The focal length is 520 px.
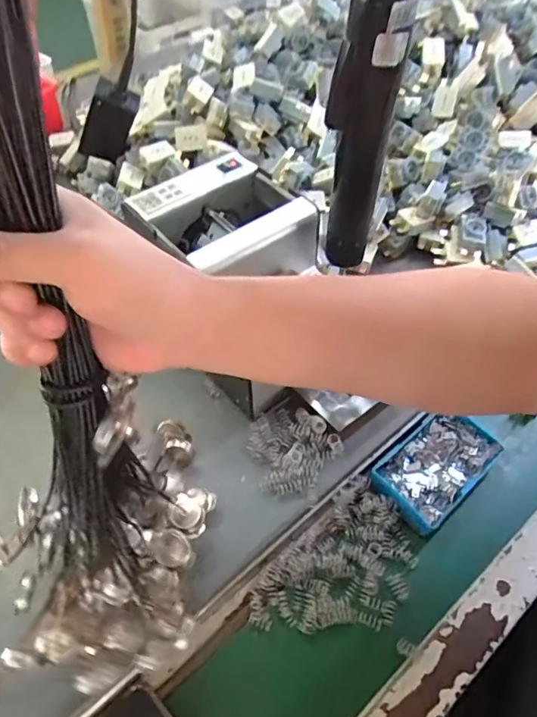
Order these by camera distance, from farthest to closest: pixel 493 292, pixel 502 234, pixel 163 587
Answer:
pixel 502 234
pixel 163 587
pixel 493 292

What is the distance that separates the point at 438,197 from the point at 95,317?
477 millimetres

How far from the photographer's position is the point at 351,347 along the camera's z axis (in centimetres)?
27.0

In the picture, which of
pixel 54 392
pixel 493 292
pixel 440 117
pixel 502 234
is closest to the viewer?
pixel 54 392

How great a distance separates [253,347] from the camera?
10.54 inches

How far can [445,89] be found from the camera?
0.687 meters

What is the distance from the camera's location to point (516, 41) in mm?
757

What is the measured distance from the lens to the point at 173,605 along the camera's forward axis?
1.174ft

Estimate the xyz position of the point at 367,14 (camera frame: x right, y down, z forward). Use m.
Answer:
(0.054, -0.188, 0.290)

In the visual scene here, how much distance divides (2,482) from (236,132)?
0.456 metres

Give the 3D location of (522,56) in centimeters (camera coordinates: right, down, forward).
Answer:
(35.5, -42.2, 74.4)

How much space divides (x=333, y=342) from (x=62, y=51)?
1976 millimetres

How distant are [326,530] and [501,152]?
1.724ft

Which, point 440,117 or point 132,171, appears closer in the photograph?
point 132,171

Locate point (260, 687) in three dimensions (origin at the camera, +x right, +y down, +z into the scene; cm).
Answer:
(-0.6, 25.3, 38.9)

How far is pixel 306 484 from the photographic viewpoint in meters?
0.437

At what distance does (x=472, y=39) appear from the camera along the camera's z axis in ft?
2.401

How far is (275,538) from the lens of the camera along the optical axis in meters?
0.416

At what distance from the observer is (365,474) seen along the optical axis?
1.495 feet

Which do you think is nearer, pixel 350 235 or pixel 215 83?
pixel 350 235

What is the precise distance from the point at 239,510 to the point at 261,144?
427 millimetres

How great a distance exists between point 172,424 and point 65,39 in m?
1.817

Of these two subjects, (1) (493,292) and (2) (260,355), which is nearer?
(2) (260,355)
